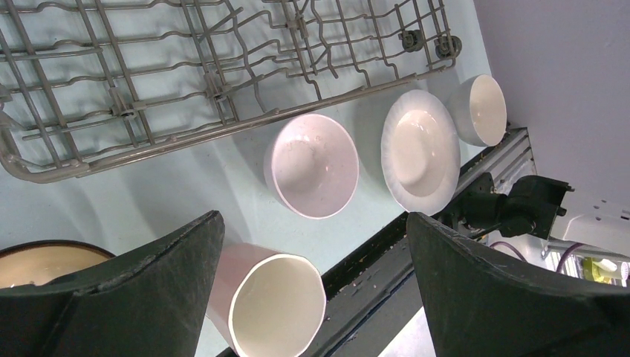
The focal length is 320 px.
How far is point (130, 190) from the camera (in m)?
0.281
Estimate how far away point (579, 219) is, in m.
0.425
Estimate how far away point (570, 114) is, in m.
0.664
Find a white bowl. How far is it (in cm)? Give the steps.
Location: (311, 158)
Endpoints: (276, 137), (352, 195)
Size in the image = sqrt((352 - 276)^2 + (195 - 137)^2) = 96 px
Actual size ≈ 10.6 cm
Distance = focal length * actual size / size in the image = 320 * 10.6 / 96 = 35.3 cm
